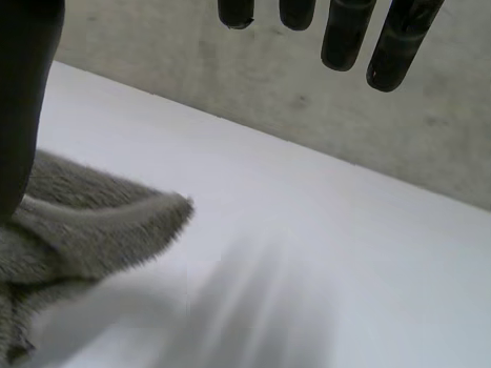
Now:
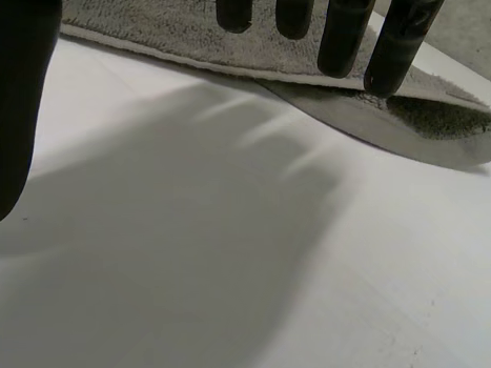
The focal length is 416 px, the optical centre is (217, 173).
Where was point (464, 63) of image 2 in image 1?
[285, 138]
